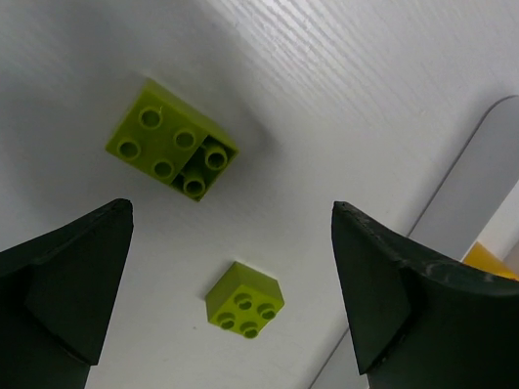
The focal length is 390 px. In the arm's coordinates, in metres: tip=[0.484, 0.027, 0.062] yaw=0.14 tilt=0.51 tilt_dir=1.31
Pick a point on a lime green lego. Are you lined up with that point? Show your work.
Lime green lego: pixel (163, 137)
Spot straight below the gripper: (220, 181)
Offset right in the image ≈ -0.023 m
Offset up in the image ≈ 0.023 m
Image right, in the arm's axes = (cos(yaw), sin(yaw)) = (cos(0.14), sin(0.14)) = (0.990, 0.140)
Image up, in the arm's axes = (-sin(yaw), cos(yaw)) = (-0.140, 0.990)
Move = offset right × image right + offset up × image up = -0.023 × (0.990, 0.140) + 0.023 × (-0.140, 0.990) = (-0.026, 0.020) m
Target = tip + move = (0.484, 0.027) + (-0.026, 0.020) = (0.458, 0.047) m
Length of the move = √((-0.026)² + 0.020²) = 0.033 m
Lined up (within 0.02 m)? 0.033 ≥ 0.02, so no
